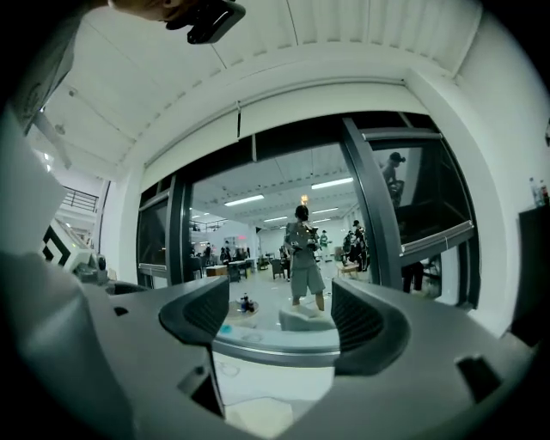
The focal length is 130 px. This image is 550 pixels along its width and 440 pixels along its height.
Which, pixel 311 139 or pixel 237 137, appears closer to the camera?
pixel 237 137

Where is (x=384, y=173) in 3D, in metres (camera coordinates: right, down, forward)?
(0.663, -0.274, 0.663)

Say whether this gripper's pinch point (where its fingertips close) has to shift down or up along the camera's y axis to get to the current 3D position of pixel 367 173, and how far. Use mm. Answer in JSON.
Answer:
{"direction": "up", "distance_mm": 308}

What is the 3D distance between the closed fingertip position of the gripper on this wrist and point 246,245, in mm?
4786

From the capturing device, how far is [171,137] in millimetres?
1118

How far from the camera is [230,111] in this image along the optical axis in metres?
0.986

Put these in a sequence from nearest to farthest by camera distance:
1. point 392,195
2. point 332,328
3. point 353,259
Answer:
point 392,195 → point 332,328 → point 353,259

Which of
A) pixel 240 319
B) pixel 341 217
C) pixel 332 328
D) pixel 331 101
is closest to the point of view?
pixel 331 101

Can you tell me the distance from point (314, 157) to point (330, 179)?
97.8 cm

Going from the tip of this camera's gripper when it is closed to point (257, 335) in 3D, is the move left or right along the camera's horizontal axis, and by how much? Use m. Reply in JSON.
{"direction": "left", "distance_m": 0.207}

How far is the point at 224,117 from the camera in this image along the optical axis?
1003mm

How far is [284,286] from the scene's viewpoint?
3.607m

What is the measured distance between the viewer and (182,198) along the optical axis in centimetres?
115.7

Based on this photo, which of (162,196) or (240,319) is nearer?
(162,196)

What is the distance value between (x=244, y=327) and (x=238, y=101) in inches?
89.20

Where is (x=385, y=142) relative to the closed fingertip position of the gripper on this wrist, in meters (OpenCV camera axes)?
(0.742, -0.571, 0.568)

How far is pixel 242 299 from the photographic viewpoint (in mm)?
1430

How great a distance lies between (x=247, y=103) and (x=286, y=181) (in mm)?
2467

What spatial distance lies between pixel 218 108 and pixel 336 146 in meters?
2.035

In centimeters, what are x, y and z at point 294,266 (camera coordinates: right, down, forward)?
(20.0, 69.5, 170.6)

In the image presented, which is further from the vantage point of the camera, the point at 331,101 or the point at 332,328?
the point at 332,328

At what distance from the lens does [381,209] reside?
0.596 metres

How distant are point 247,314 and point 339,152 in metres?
3.130

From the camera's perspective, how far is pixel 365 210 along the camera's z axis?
0.763 m

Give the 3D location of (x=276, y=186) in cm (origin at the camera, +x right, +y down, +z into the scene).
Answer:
(-9.7, -83.3, 347.1)

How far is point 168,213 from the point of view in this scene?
1.007 metres

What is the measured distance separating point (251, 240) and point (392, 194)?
4477mm
